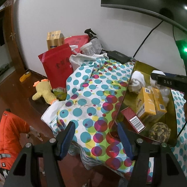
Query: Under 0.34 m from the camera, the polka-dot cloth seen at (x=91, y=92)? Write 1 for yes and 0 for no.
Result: 1
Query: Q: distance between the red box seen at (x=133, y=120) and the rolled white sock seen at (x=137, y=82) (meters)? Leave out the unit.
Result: 0.115
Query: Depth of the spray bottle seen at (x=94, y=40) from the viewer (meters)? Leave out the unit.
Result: 0.443
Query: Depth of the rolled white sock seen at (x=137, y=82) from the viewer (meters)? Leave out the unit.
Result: 0.222
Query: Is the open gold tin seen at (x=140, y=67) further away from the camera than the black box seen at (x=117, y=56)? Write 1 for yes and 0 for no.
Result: 0
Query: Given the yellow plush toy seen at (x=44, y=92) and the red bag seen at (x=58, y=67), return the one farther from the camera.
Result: yellow plush toy
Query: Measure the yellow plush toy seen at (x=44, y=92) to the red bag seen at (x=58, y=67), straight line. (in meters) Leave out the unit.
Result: 0.158
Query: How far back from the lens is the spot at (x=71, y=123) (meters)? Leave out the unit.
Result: 0.101
